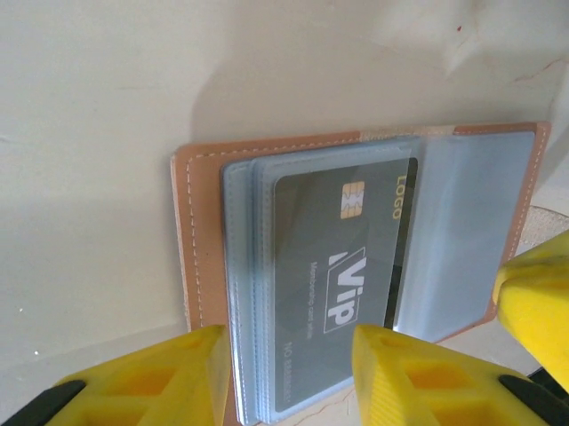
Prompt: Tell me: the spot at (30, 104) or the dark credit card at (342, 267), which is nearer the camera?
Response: I'd say the spot at (30, 104).

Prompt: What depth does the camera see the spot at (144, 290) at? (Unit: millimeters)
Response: 96 mm, roughly.

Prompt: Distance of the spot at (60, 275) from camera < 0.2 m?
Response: Yes

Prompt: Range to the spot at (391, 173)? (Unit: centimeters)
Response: The camera is 11.3 cm from the spot at (391, 173).

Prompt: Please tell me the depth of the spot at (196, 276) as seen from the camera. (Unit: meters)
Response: About 0.099 m.

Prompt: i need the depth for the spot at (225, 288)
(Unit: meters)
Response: I'd estimate 0.103 m.

